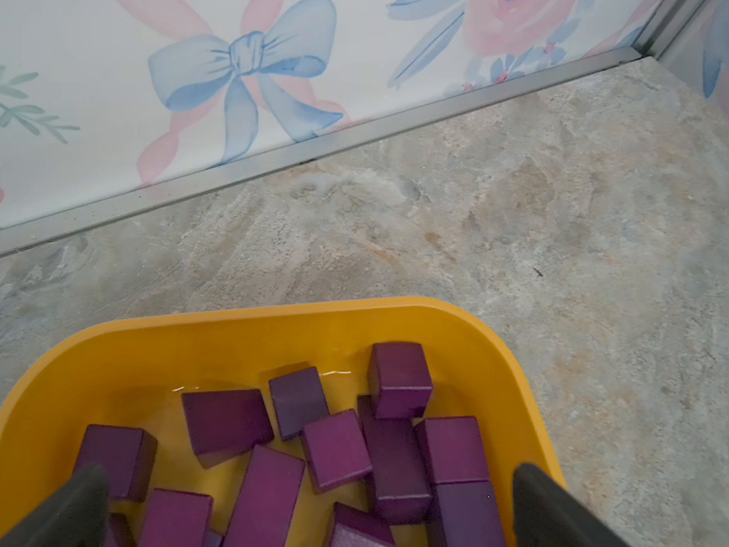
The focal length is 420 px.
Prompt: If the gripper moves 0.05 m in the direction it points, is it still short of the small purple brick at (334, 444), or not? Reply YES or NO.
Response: YES

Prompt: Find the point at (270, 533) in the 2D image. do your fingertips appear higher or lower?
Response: higher

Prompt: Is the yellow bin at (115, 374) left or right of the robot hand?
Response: left

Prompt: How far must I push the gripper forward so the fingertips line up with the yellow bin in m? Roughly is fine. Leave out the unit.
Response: 0.11

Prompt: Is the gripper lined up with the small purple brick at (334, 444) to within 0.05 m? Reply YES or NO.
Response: NO

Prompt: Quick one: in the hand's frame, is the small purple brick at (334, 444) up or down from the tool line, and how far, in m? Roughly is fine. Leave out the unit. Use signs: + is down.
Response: 0.10

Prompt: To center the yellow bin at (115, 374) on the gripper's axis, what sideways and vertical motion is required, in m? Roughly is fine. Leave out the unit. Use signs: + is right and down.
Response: -0.10, 0.07

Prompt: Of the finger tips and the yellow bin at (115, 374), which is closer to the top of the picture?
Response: the yellow bin at (115, 374)

